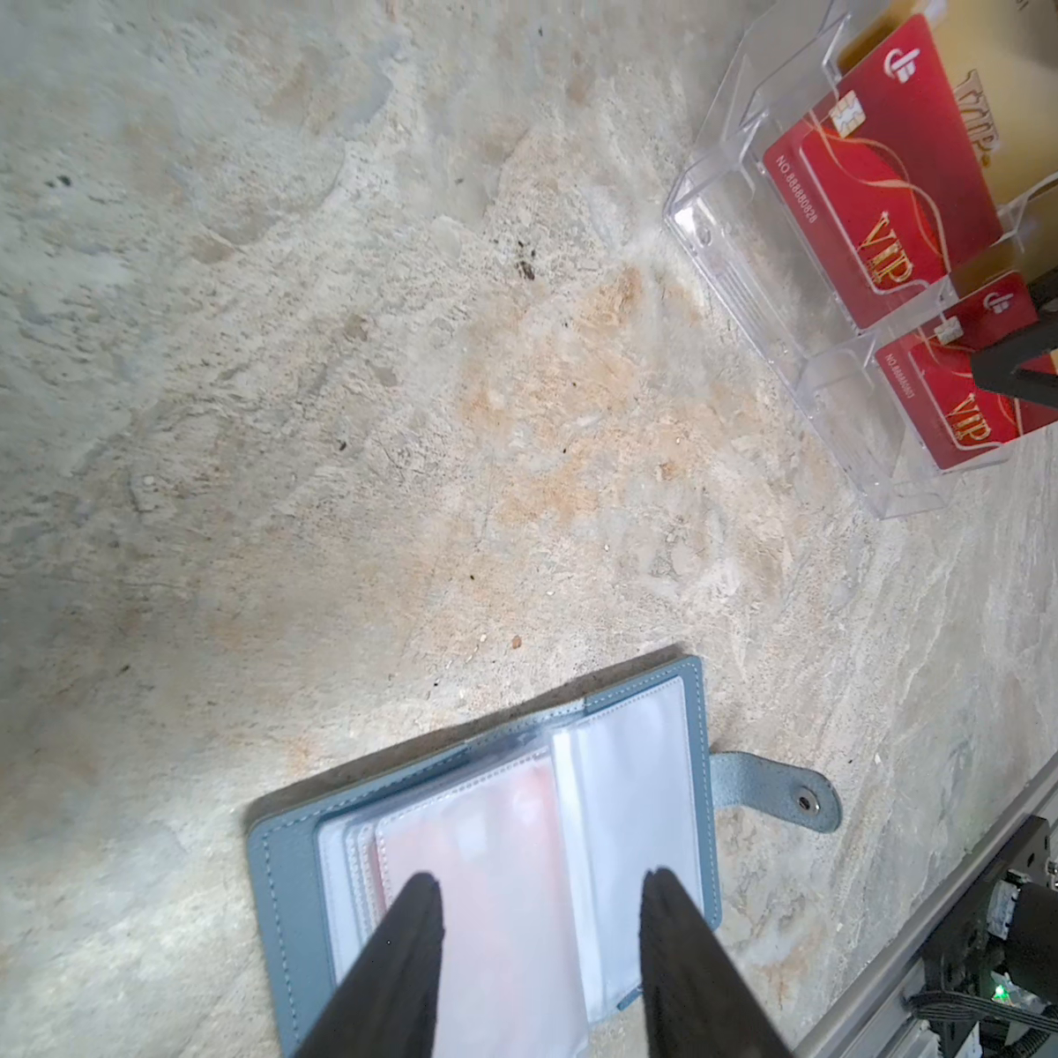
Who is nearer to the camera, the red plastic VIP card at (x=872, y=167) or the card holder at (x=543, y=813)? Tell me briefly.
Answer:
Looks like the card holder.
Taking depth into account, what's the distance between the card holder at (x=543, y=813) and the red plastic VIP card at (x=872, y=167)? Tell me briefly.
Answer:
Best guess: 0.239 m.
Guess the length of the red plastic VIP card at (x=872, y=167). Tell me briefly.
Answer:
It comes to about 0.081 m.
